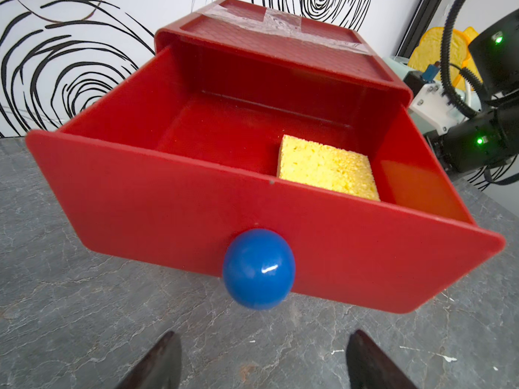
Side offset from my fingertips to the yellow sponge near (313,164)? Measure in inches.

Should be 1.5 in right.

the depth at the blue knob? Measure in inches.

Around 3.7 in.

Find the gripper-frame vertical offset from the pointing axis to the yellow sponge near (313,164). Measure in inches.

It's 1.0 in up.

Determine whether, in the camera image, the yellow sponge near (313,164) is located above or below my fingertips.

In the camera image, the yellow sponge near (313,164) is above the fingertips.

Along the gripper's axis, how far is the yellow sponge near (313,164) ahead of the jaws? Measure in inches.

4.7 in along the approach axis.

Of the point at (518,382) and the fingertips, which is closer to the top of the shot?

The fingertips are closer to the top edge than the point at (518,382).

